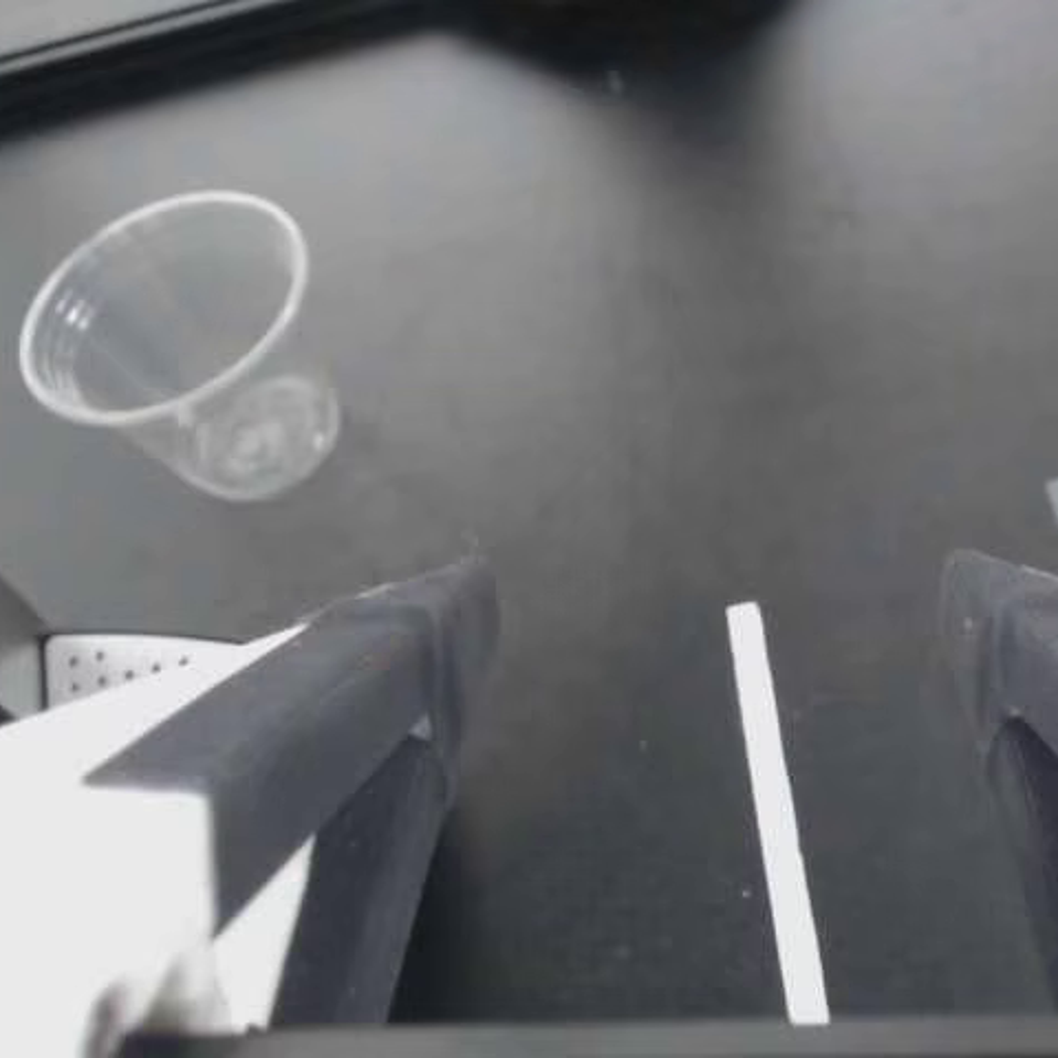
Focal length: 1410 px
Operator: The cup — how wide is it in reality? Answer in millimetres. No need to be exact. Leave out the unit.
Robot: 80
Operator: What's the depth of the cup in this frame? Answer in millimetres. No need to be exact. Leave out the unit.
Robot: 464
